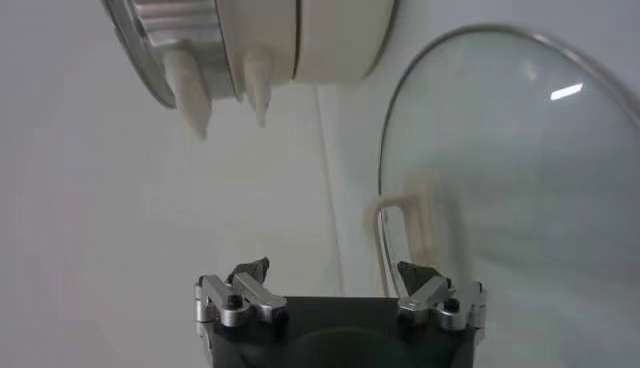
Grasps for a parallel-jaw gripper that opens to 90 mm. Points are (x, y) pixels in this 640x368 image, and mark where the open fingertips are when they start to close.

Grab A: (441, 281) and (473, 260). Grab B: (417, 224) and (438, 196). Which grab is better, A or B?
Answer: B

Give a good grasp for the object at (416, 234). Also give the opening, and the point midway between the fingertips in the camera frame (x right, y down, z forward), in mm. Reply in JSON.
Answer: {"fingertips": [[407, 182], [444, 257]], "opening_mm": 76, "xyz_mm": [91, 28, 287]}

